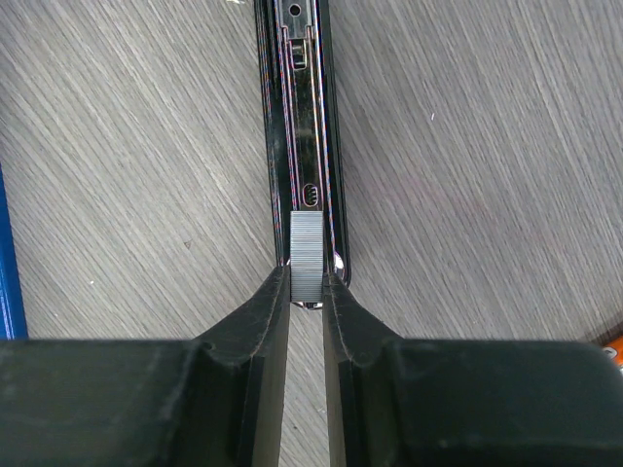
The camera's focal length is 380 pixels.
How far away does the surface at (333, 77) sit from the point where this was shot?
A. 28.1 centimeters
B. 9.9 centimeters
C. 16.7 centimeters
C. 16.7 centimeters

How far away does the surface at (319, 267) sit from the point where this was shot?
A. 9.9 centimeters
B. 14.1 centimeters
B. 14.1 centimeters

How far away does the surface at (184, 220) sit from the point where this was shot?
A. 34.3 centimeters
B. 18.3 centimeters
B. 18.3 centimeters

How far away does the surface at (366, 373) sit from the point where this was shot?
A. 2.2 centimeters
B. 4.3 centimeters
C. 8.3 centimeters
B. 4.3 centimeters

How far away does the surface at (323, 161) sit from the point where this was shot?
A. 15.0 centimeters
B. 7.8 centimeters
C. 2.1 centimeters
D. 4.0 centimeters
A. 15.0 centimeters

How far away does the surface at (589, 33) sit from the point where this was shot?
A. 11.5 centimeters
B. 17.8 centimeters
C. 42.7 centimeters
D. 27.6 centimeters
B. 17.8 centimeters

